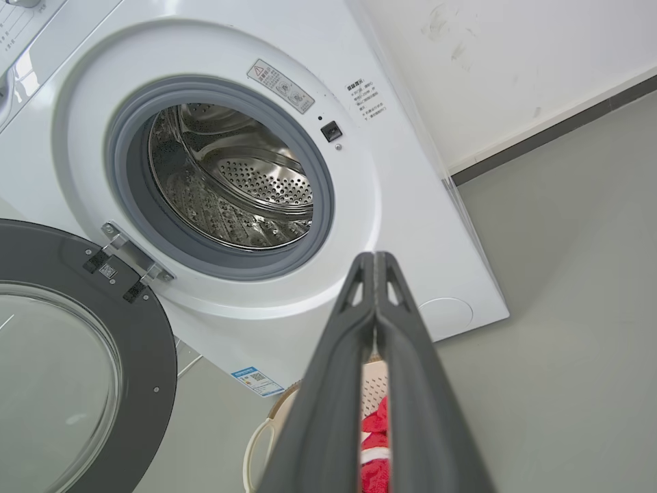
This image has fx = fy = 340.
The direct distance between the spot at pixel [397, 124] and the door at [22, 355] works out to 0.580 metres.
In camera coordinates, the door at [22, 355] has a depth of 0.483 metres.
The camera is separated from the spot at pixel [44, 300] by 0.509 metres.
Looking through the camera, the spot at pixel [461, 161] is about 1.030 metres away.
